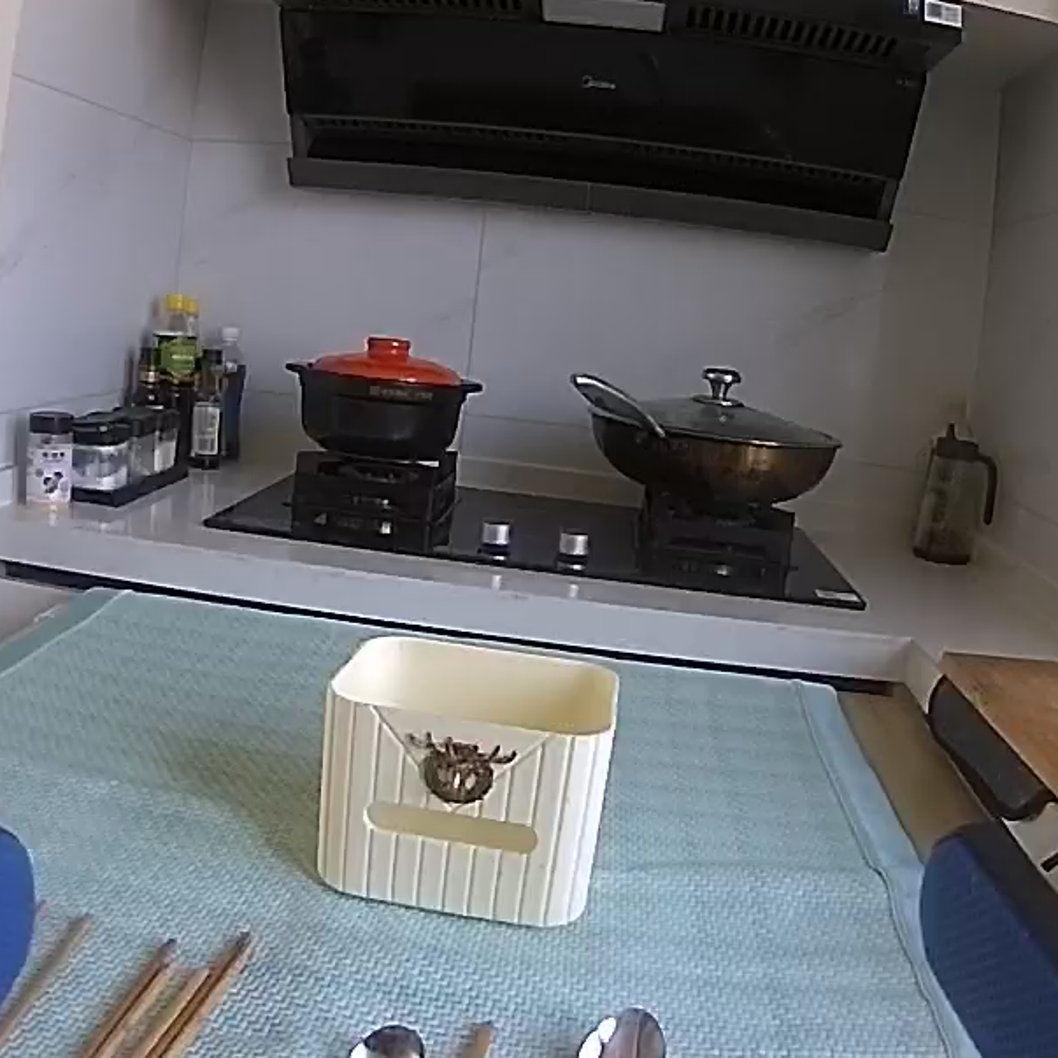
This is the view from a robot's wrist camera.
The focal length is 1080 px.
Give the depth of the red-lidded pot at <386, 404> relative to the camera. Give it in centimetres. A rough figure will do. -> 131 centimetres
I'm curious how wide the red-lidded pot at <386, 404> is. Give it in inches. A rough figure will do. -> 8 inches
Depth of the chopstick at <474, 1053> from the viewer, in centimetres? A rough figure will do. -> 47 centimetres
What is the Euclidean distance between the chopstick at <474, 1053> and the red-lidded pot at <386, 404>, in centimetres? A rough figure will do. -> 93 centimetres
